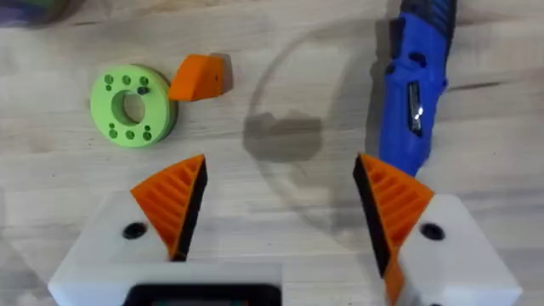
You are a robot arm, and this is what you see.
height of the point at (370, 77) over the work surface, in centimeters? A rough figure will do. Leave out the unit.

0

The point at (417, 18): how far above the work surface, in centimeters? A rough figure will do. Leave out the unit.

3

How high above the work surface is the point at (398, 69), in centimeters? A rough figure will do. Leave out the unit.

4

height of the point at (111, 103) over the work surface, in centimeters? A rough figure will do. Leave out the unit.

2

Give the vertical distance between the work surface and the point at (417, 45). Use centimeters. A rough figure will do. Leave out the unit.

4

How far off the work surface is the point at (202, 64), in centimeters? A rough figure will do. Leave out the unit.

6

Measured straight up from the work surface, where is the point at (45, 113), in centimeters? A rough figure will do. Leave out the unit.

0

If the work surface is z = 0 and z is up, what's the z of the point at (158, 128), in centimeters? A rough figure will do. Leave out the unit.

2

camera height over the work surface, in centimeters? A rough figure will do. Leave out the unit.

33

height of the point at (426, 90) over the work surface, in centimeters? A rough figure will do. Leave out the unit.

4

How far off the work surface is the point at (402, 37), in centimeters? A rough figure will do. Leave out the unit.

3

